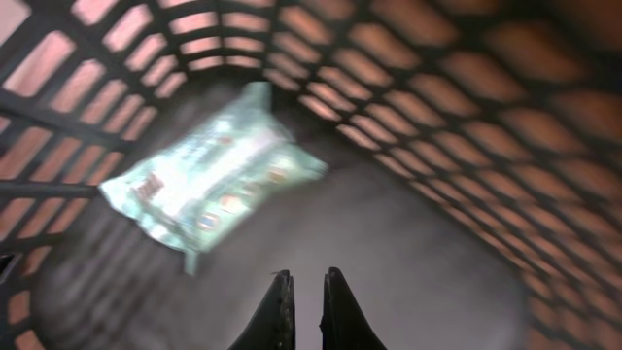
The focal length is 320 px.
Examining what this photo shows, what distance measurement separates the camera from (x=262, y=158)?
21.3cm

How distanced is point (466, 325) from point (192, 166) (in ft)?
0.857

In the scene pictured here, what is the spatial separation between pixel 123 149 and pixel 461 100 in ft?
0.644

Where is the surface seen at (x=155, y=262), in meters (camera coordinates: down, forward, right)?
(0.062, 0.224, -0.112)

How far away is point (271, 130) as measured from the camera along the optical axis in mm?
210

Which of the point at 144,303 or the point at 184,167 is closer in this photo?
the point at 184,167

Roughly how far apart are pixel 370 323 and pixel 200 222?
0.160 meters

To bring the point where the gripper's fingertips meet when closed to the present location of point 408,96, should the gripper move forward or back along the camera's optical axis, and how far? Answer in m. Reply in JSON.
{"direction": "forward", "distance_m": 0.059}

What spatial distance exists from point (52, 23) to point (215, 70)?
12.9cm

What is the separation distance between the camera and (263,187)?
0.217 metres

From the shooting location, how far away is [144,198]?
20.3 centimetres

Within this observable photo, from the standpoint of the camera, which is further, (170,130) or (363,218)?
(363,218)

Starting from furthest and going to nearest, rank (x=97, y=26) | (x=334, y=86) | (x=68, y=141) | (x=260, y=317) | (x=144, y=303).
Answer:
(x=144, y=303) > (x=334, y=86) > (x=68, y=141) > (x=97, y=26) > (x=260, y=317)

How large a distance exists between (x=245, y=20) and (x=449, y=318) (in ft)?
0.906

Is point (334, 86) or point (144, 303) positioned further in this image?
point (144, 303)

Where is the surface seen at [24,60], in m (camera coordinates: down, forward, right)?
(-0.038, 0.103, -0.095)

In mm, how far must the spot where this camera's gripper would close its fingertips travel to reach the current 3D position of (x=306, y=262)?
156

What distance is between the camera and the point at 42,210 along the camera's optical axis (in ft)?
0.533

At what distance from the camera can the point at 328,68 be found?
17.1 cm

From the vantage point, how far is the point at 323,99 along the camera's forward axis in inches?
8.14

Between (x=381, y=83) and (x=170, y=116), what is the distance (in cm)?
15.2

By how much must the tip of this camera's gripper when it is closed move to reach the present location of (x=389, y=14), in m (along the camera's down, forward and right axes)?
(-0.093, 0.021, 0.030)

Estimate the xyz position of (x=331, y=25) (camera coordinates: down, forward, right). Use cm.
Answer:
(-6.6, 13.9, 0.9)

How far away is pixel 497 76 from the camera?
11.4cm

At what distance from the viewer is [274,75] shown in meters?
0.214

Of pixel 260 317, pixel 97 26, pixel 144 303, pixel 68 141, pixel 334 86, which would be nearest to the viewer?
pixel 260 317

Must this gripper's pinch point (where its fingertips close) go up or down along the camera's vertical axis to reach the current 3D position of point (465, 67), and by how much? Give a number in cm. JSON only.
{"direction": "up", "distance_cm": 7.5}
